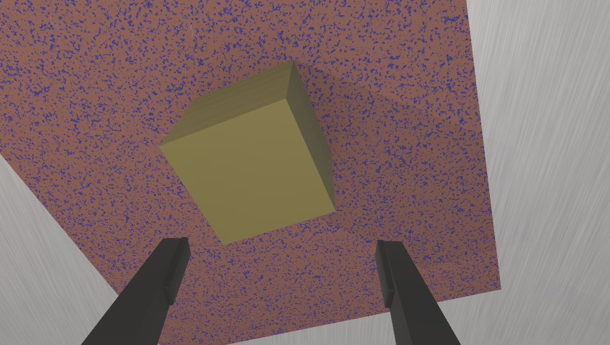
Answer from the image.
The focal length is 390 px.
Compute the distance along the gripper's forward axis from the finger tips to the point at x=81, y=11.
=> 4 inches
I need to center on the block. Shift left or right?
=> left
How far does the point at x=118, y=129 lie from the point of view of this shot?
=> 9 inches
